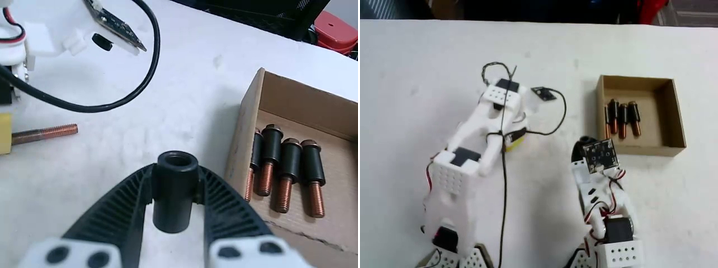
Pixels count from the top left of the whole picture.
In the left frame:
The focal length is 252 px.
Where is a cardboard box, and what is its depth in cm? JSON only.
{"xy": [244, 134], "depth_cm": 20.4}
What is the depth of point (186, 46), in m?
0.342
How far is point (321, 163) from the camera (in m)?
0.235
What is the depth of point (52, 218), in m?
0.175
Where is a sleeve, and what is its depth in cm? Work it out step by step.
Position in the image: (175, 192)
Edge pixels: (171, 232), (179, 151)
Size in the image = sqrt((179 - 171)^2 + (232 - 151)^2) = 81 px
Physical size: about 4.2 cm
Distance from the camera = focal length * physical size / size in the image = 252 * 4.2 / 81 = 13.1 cm
